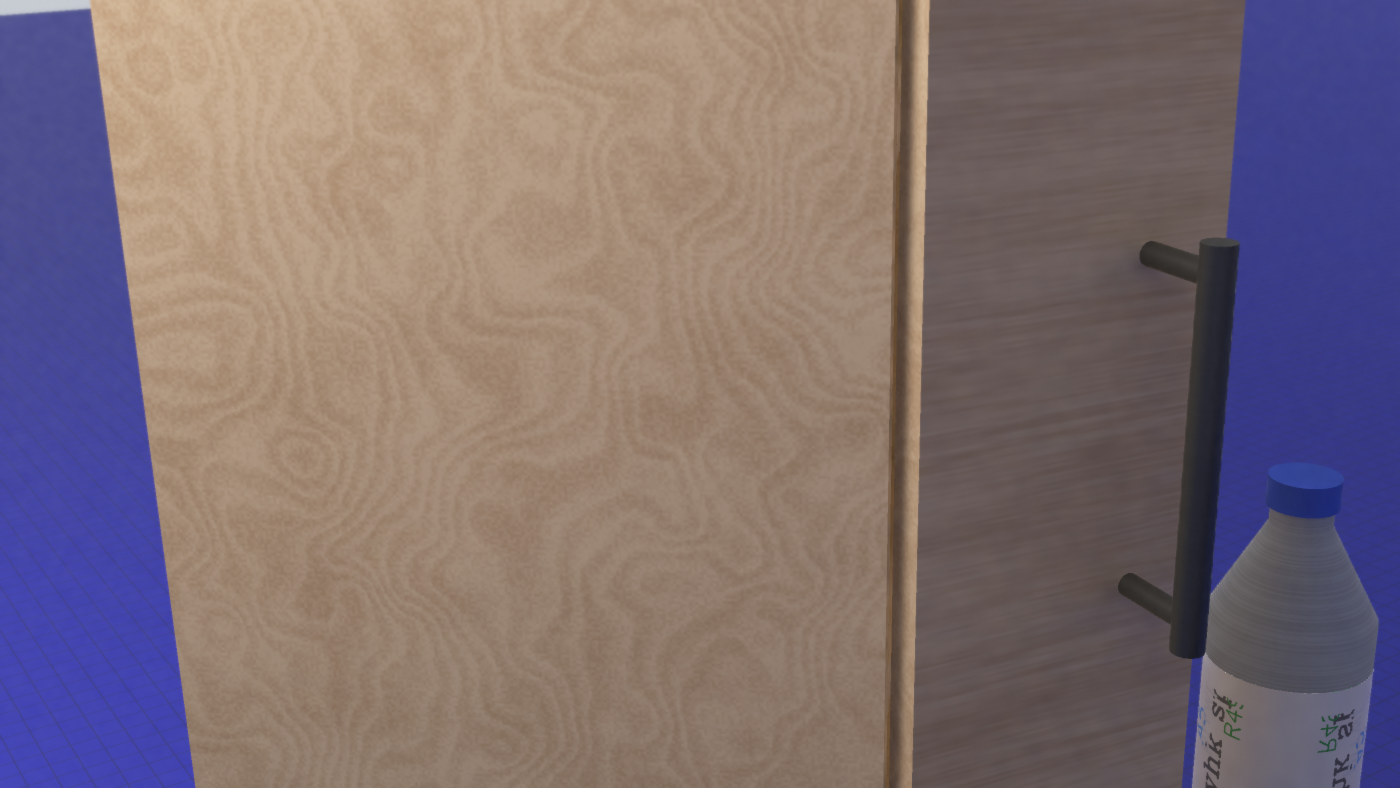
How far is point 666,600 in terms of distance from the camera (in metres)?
0.531

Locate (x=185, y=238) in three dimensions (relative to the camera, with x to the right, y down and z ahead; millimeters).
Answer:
(-157, -47, 518)

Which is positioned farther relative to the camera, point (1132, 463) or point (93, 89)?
point (93, 89)

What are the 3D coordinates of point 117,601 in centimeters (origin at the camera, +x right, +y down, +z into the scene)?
(-37.5, 13.4, 109.3)

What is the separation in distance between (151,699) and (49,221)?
1.346m

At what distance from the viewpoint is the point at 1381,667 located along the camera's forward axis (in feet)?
3.200

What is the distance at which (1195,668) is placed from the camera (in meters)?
0.979

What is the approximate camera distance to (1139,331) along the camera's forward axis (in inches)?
20.49

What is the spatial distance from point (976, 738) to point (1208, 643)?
0.233 metres

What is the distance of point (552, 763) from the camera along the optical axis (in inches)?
21.94

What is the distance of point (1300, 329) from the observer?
1601 mm

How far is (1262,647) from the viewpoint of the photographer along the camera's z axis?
27.68 inches

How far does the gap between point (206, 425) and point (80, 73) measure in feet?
10.390

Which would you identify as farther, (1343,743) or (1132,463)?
(1343,743)

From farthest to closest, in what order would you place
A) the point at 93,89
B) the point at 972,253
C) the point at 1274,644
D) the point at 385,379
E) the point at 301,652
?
the point at 93,89 > the point at 1274,644 > the point at 301,652 > the point at 385,379 > the point at 972,253

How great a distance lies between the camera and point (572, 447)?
0.519 metres

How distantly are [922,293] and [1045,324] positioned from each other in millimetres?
45
